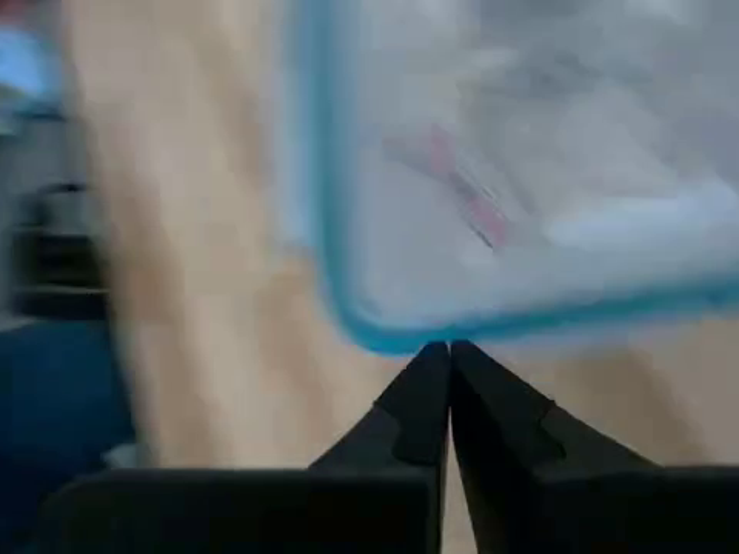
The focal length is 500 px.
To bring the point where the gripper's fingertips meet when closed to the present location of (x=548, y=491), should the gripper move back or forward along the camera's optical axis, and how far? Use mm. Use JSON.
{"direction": "back", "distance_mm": 56}

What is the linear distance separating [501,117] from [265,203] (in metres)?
0.12

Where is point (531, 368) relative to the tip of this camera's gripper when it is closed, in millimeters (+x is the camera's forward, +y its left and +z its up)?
(53, -35, -11)

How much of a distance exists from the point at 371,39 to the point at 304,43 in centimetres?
4.3

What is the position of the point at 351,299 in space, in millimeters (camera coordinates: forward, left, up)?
(208, 7, -9)

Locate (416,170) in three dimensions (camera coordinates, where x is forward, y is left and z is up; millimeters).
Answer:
(199, -19, 42)

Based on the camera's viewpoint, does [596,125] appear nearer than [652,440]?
No

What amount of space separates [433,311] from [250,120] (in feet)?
0.49

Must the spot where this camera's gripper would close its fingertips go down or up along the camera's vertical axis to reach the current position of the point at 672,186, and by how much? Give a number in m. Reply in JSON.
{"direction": "up", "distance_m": 0.046}

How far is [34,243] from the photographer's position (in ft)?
0.97

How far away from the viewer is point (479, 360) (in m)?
0.09

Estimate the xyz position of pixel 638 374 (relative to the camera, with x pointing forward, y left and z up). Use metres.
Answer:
(0.142, -0.079, -0.029)

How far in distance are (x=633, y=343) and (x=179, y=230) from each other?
0.24 metres

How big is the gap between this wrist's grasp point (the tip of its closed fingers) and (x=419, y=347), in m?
0.08

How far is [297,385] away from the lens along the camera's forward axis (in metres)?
0.22

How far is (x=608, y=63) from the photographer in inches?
6.28

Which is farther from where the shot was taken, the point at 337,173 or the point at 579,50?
the point at 337,173

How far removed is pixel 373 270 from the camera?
8.03 inches

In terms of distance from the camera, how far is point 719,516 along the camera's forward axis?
0.03 metres

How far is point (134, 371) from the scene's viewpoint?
11.48 inches

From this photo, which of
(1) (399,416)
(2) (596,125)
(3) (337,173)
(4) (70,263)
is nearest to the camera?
(1) (399,416)

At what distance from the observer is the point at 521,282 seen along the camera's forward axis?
167 mm

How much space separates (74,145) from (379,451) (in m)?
0.40

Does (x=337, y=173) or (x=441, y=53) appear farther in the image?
(x=337, y=173)

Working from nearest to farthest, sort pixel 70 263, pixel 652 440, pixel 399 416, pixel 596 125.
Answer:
pixel 399 416, pixel 652 440, pixel 596 125, pixel 70 263

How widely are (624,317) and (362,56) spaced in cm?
15.8

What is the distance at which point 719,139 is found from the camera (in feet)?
0.45
